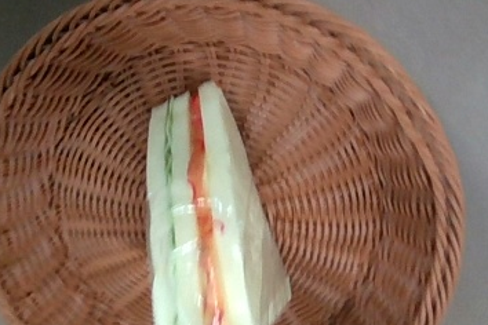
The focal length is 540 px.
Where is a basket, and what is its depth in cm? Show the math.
Location: (378, 168)
Opposite edges: (4, 312), (426, 101)
Span in pixels = √((426 - 4)² + (312 - 101)²) = 472 px
Actual span ≈ 28.5 cm
Depth = focal length · actual span / span in pixels = 540 · 28.5 / 472 = 32.6 cm
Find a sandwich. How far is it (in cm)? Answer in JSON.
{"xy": [207, 236], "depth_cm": 26.6}
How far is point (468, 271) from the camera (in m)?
0.360
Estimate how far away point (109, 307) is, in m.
0.382
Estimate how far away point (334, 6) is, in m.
0.316
